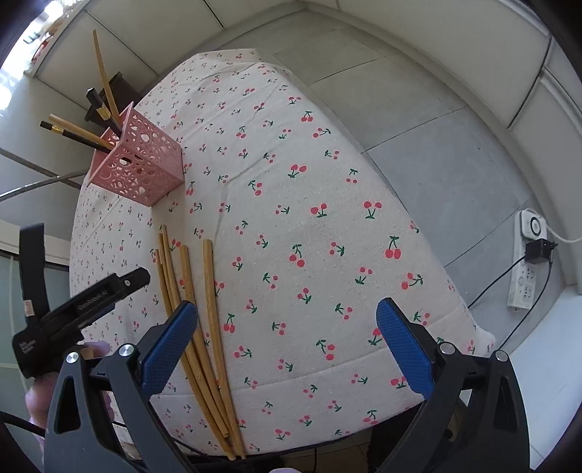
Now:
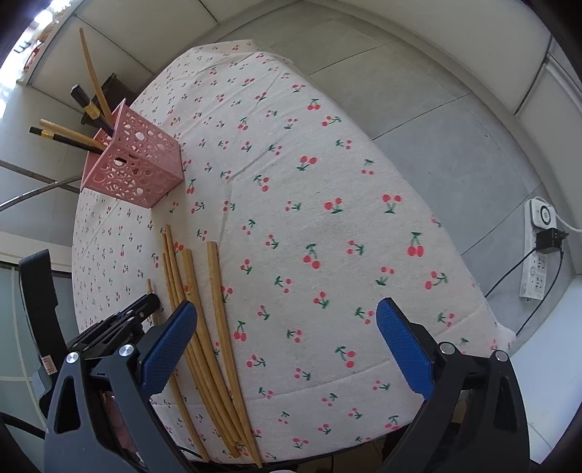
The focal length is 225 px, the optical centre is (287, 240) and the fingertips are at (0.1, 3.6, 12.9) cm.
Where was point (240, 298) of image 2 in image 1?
[231, 293]
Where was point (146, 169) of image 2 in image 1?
[149, 169]
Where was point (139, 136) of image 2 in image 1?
[145, 138]
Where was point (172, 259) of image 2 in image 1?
[168, 256]
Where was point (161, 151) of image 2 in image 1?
[164, 154]
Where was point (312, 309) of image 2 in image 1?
[296, 304]
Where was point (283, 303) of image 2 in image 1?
[269, 298]
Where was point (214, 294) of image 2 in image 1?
[207, 289]
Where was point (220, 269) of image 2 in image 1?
[213, 265]
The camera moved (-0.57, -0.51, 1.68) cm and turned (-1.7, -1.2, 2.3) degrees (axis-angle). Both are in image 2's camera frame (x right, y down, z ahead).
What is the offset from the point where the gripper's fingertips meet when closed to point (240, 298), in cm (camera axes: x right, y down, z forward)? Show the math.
Same point in image 1: (231, 293)
Lens distortion: too large to triangulate
Depth by eye ~ 17.8 cm
Right of the camera ~ -3.8 cm
Down from the camera ~ 4.8 cm
From the fingertips = (right, down, depth) - fingertips = (-3.8, 4.8, 17.8) - (0.1, 3.6, 12.9) = (-3.9, 1.2, 4.9) cm
If I closed now, would that point be between the fingertips? no
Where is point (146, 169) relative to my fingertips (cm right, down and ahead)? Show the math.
Same point in image 1: (149, 169)
Lens distortion: too large to triangulate
Depth by eye ~ 18.2 cm
Right of the camera ~ -13.9 cm
Down from the camera ~ -7.1 cm
From the fingertips = (right, down, depth) - fingertips = (-13.9, -7.1, 18.2) - (0.1, 3.6, 12.9) = (-14.0, -10.7, 5.3) cm
If I closed now, would that point be between the fingertips? no
